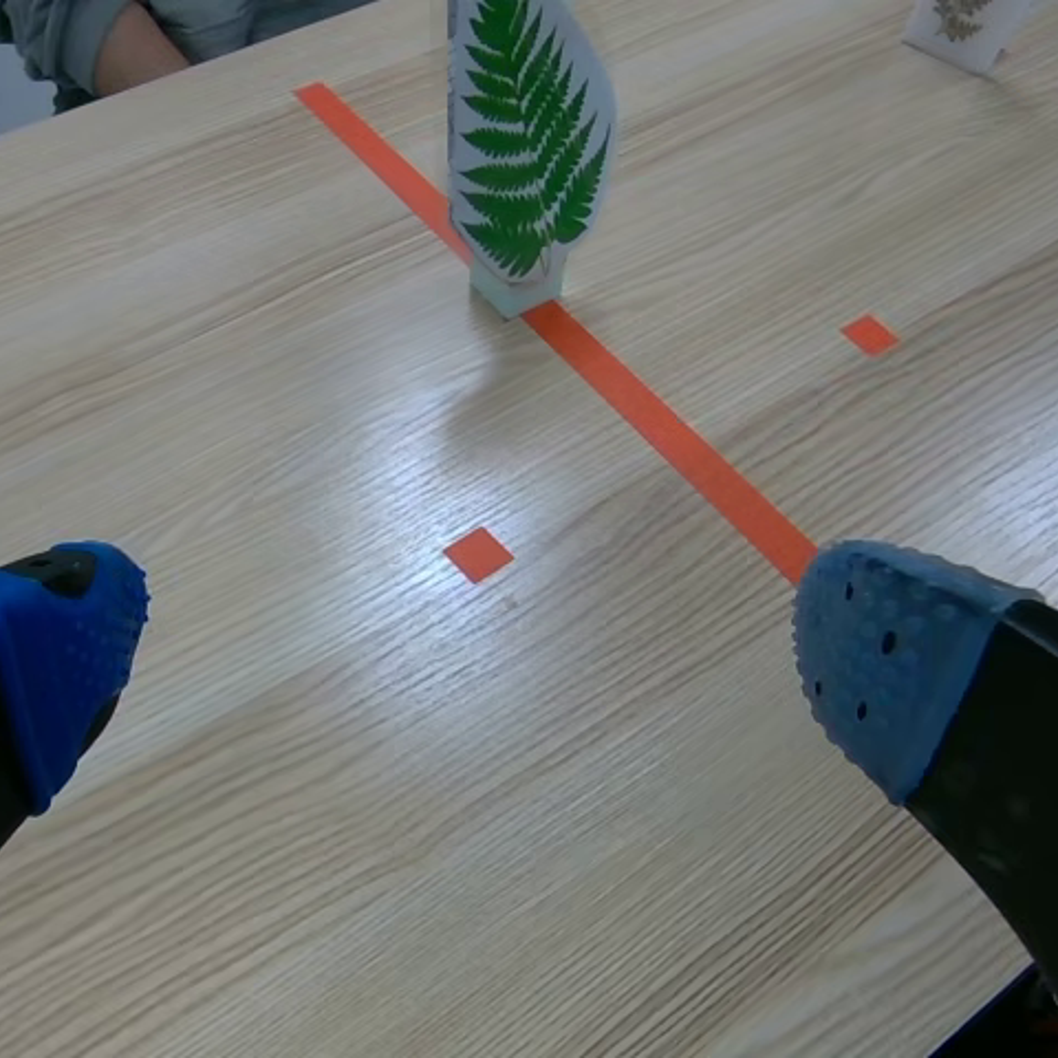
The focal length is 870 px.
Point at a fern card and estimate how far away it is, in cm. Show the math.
Position in the image: (534, 122)
Opposite edges: (450, 158), (611, 158)
Size in the image = 611 - 450 = 161 px
Real size ≈ 6.5 cm
Depth = focal length × real size / size in the image = 870 × 6.5 / 161 = 35.1 cm
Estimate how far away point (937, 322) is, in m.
0.396
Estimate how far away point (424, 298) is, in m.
0.416
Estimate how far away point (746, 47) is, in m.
0.515
